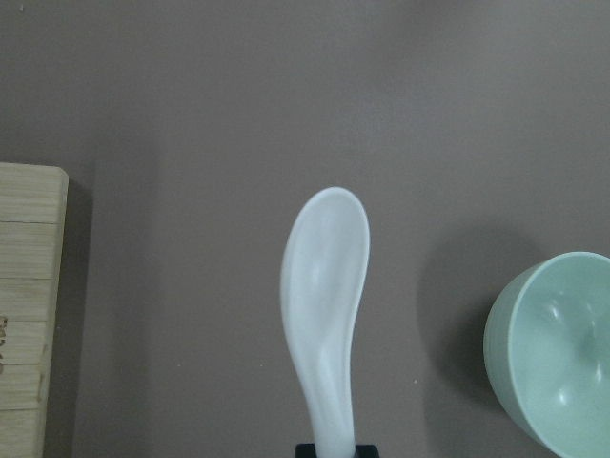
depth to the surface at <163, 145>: 29 centimeters
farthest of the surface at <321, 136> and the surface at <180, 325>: The surface at <321, 136>
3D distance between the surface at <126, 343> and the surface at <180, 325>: 3 centimeters
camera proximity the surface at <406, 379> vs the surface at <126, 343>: The surface at <126, 343>
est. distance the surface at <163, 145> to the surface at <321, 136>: 11 centimeters
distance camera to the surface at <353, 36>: 34 centimeters
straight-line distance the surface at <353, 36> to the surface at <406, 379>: 26 centimeters
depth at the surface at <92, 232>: 27 centimeters
